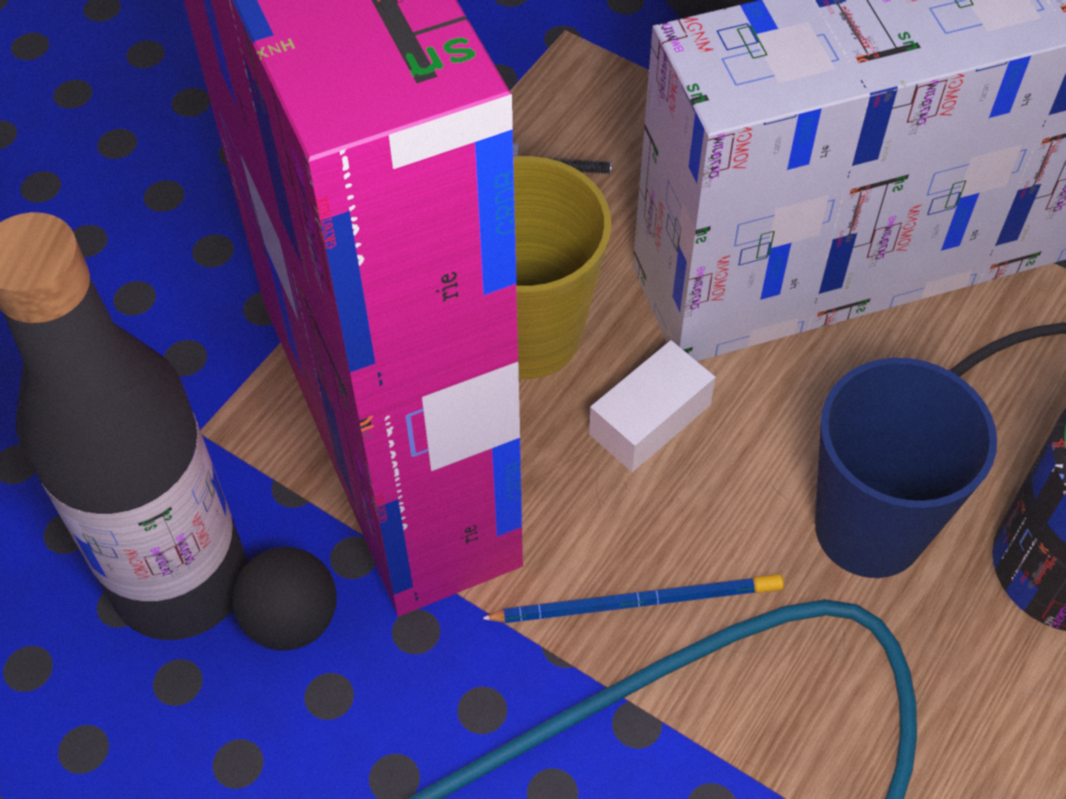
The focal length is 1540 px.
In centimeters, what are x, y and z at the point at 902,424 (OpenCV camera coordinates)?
(15.6, 1.1, 64.8)

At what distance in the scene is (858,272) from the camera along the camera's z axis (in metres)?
0.70

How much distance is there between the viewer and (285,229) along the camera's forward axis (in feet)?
1.71

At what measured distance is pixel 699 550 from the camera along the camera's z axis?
26.36 inches

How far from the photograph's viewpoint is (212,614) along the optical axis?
2.115ft

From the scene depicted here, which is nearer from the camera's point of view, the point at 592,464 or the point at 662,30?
the point at 662,30

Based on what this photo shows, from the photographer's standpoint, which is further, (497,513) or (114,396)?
(497,513)

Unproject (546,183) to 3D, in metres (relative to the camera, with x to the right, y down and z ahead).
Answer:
(0.006, -0.096, 0.685)

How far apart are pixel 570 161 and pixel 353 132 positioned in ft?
1.22

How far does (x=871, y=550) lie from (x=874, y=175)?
0.512ft

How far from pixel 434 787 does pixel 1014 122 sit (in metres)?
0.36

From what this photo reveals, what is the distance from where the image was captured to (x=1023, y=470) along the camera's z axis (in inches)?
27.16

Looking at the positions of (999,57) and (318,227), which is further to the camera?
(999,57)

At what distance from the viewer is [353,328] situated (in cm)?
47.2

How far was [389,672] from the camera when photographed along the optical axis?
64.2cm

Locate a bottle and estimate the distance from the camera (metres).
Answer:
(115, 442), 0.525 metres

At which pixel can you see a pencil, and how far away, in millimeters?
(639, 599), 650 millimeters

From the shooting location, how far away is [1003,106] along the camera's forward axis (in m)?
0.63

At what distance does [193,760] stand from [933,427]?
333mm
